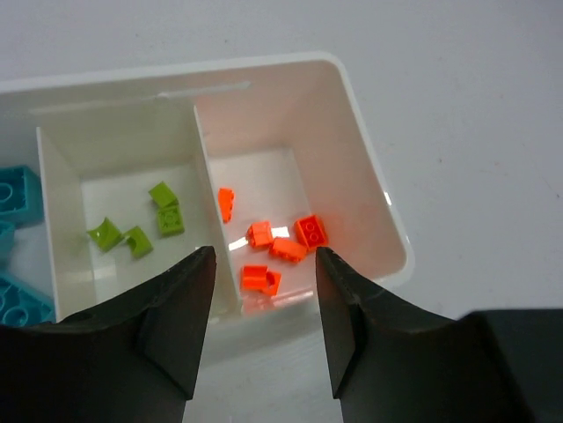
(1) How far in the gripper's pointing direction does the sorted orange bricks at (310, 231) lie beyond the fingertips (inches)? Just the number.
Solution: 2.8
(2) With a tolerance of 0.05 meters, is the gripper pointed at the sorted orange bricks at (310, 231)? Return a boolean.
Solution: False
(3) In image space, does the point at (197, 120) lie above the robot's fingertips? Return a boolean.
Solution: True
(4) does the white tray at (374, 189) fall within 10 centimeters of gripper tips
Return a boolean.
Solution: True
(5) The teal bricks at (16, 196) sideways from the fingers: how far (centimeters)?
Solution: left 16.5
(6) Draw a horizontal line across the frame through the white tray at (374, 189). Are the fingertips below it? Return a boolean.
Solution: True
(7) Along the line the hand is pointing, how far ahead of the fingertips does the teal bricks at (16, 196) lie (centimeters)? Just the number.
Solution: 6.6
